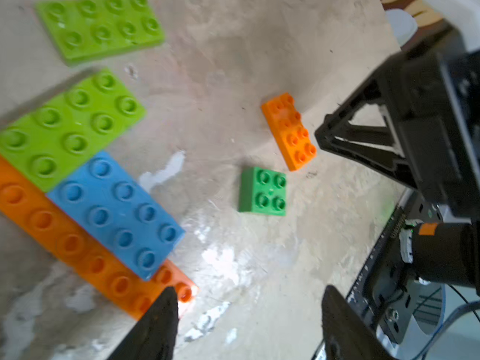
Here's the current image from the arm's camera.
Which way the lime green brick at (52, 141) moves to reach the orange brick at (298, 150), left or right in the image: right.
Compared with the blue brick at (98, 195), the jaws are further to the right in the image.
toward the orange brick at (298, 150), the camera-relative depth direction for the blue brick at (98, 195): farther
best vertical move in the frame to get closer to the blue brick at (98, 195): up
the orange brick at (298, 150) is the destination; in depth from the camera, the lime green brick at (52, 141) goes farther
